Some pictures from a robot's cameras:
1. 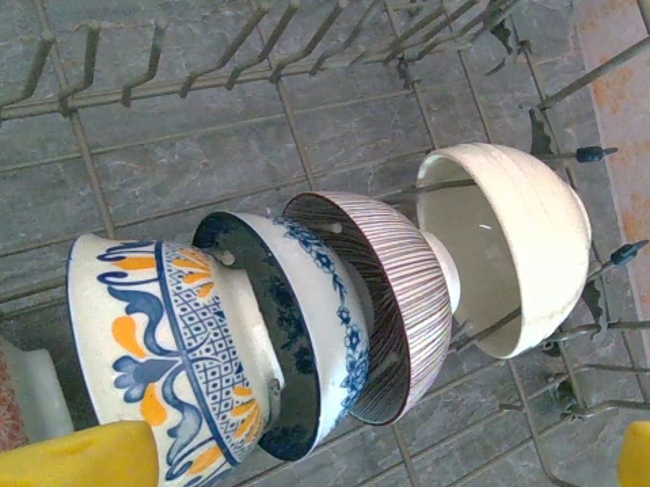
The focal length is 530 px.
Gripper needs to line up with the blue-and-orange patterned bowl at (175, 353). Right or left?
Left.
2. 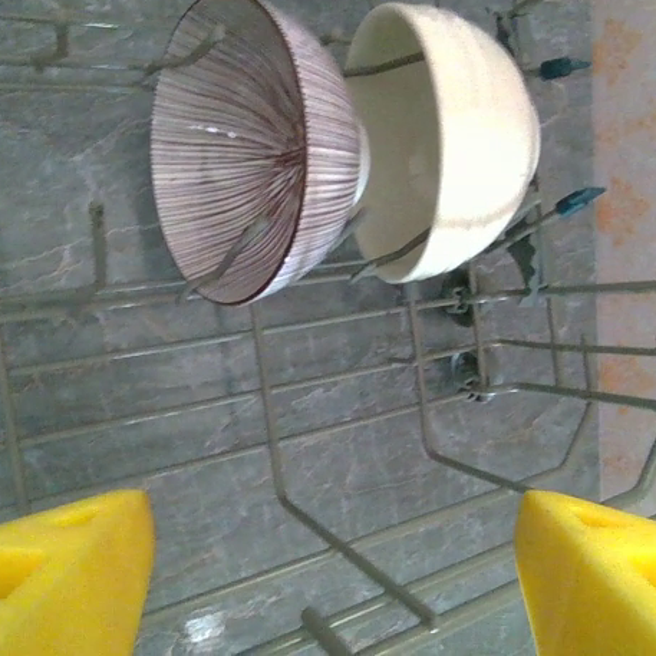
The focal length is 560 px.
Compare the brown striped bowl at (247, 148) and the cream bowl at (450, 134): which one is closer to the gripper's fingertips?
The cream bowl.
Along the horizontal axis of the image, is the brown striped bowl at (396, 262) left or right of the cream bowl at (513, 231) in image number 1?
Left.
